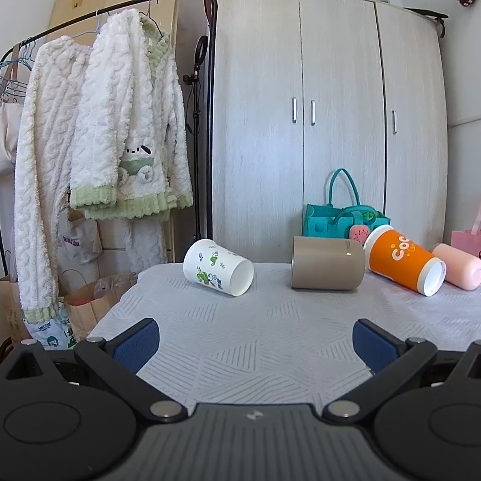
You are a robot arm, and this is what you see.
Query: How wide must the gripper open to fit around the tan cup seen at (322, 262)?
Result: The tan cup seen at (322, 262): about 7.3 centimetres.
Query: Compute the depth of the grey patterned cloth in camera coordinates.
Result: Around 29.2 centimetres.
